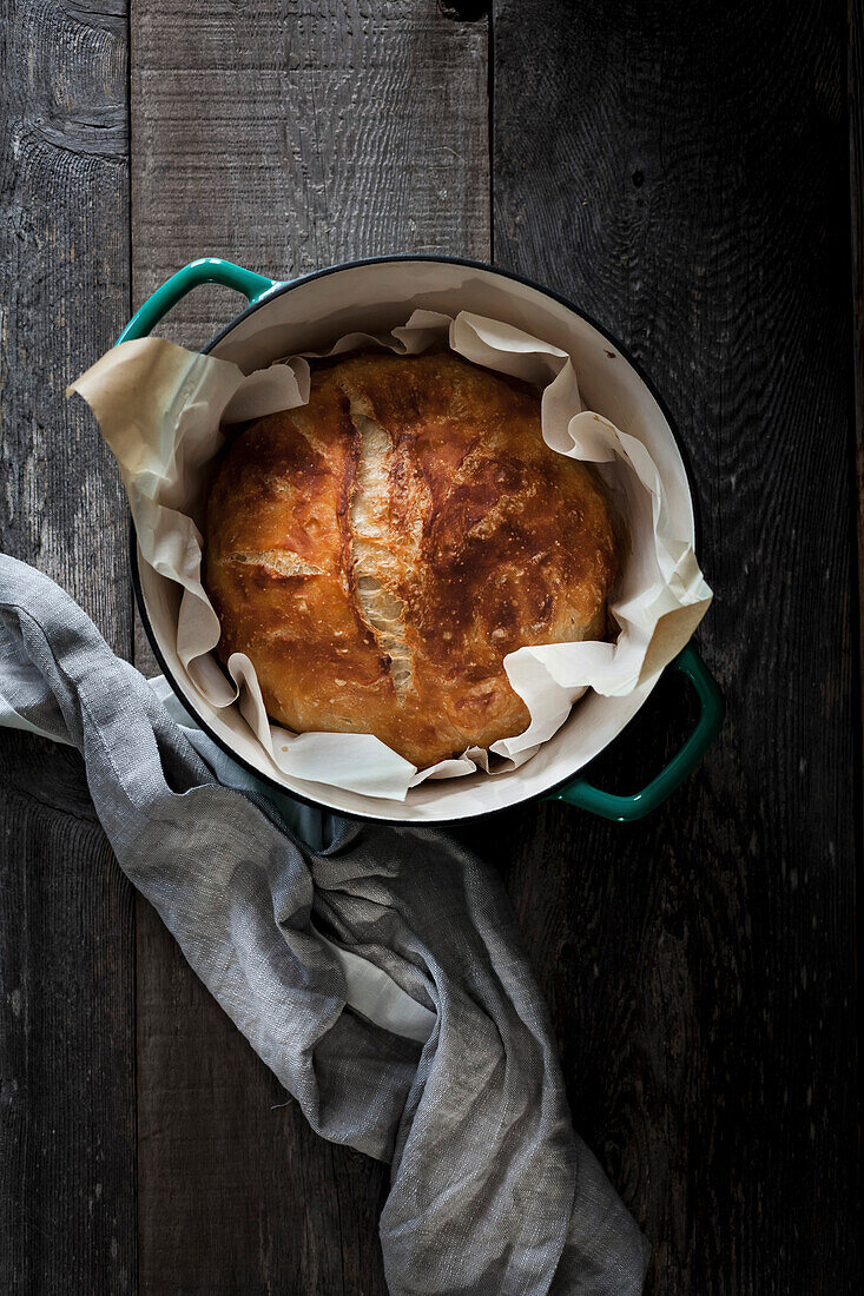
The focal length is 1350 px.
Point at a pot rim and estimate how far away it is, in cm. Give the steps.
Location: (218, 338)
Opposite edges: (296, 798), (499, 269)
Size in the image = √((499 - 296)² + (798 - 269)²) = 567 px
Physical size ≈ 24.0 cm
Distance = focal length × physical size / size in the image = 1350 × 24.0 / 567 = 57.1 cm
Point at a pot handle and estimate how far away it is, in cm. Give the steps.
Location: (674, 765)
Opposite edges: (602, 817), (718, 686)
Size in the image = √((718 - 602)² + (817 - 686)²) = 175 px
Physical size ≈ 7.9 cm
Distance = focal length × physical size / size in the image = 1350 × 7.9 / 175 = 60.9 cm
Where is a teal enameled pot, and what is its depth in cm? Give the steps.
Location: (602, 390)
Opposite edges: (337, 266), (561, 800)
Size in the image = √((561 - 337)² + (800 - 266)²) = 579 px
Physical size ≈ 26.0 cm
Distance = focal length × physical size / size in the image = 1350 × 26.0 / 579 = 60.6 cm
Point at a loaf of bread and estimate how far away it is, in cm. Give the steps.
Location: (402, 551)
Opposite edges: (219, 652), (574, 462)
Size in the image = √((574 - 219)² + (652 - 462)²) = 403 px
Physical size ≈ 18.4 cm
Distance = focal length × physical size / size in the image = 1350 × 18.4 / 403 = 61.6 cm
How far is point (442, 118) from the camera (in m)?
0.703
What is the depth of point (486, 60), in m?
0.706
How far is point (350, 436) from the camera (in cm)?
62.9
